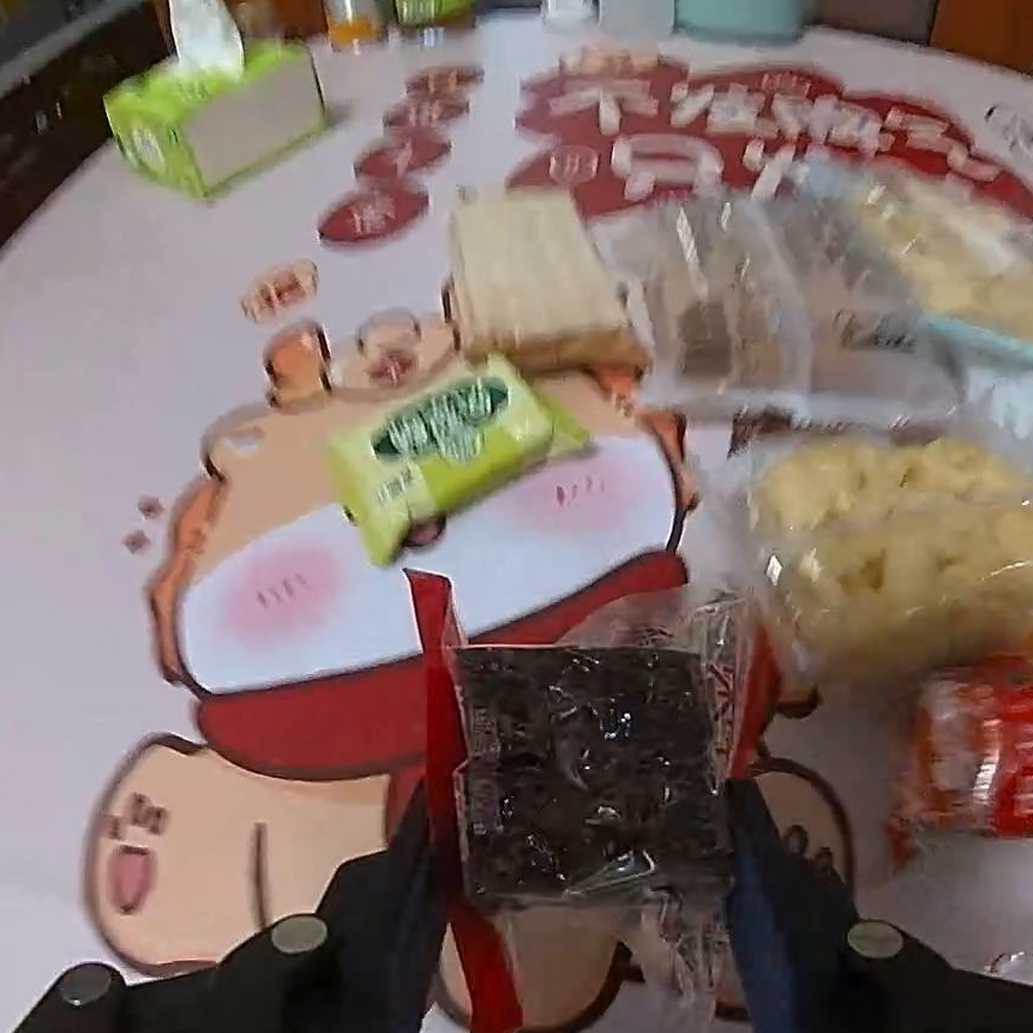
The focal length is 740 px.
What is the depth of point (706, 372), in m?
0.214
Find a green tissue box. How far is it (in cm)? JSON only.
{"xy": [191, 132], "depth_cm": 30.6}
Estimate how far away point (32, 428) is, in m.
0.257
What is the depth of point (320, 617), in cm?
20.5
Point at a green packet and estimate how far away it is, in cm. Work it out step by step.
Location: (444, 446)
Opposite edges: (346, 508), (537, 394)
Size in the image = √((537 − 346)² + (508 − 394)²) = 222 px
True size ≈ 6.8 cm
Distance from the camera = focal length × true size ÷ size in the image = 740 × 6.8 ÷ 222 = 22.7 cm
